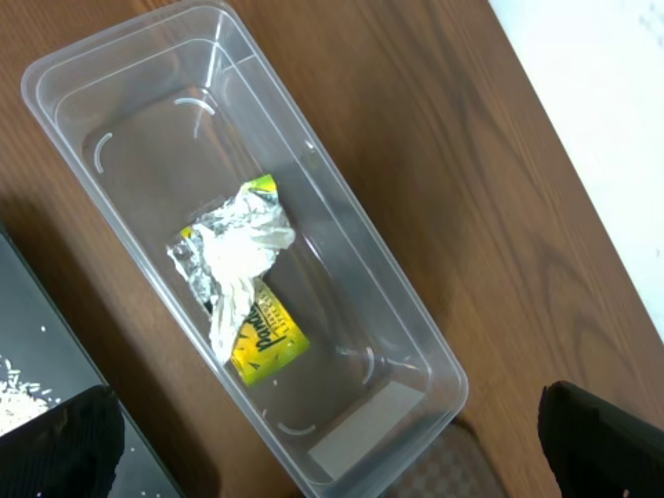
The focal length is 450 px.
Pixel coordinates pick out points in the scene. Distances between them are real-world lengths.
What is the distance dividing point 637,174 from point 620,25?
14.6 centimetres

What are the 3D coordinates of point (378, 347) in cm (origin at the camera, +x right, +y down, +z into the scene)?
(4.0, 8.5, 38.8)

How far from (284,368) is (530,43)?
0.418 meters

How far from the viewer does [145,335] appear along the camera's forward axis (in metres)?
0.328

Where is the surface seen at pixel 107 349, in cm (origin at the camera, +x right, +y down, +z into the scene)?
(-16.1, 7.2, 31.7)

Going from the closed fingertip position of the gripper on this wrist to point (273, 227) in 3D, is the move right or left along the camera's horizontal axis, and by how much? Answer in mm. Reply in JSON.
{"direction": "left", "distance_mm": 39}

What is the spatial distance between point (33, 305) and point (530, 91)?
0.515 m

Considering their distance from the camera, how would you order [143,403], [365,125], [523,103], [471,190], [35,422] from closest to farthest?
1. [35,422]
2. [143,403]
3. [365,125]
4. [471,190]
5. [523,103]

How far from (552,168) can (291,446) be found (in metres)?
0.398

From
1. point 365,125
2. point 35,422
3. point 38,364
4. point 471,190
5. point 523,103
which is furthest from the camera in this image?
point 523,103

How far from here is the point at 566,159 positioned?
1.668 feet

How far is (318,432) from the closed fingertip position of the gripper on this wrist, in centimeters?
29.7

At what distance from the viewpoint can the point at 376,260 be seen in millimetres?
308

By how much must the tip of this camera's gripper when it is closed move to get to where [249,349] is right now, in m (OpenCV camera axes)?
(-0.058, 0.039, 0.233)

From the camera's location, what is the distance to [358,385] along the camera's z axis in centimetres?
38.6

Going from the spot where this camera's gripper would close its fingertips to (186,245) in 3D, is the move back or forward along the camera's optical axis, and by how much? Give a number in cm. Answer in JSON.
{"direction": "forward", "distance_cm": 22.5}

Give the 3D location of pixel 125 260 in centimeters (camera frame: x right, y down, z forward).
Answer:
(-15.3, 0.9, 32.9)

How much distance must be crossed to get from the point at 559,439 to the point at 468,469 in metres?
0.378

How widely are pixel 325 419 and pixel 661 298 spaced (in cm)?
41.0

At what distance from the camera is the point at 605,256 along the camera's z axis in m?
0.515

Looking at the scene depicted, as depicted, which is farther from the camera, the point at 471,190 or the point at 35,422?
the point at 471,190

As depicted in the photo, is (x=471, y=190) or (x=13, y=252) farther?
(x=471, y=190)

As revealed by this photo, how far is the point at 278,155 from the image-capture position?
33.3 cm

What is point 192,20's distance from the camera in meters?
0.268

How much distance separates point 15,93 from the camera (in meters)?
0.314

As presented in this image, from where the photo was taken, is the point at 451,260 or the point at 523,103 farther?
the point at 523,103

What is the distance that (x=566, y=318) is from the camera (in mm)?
483
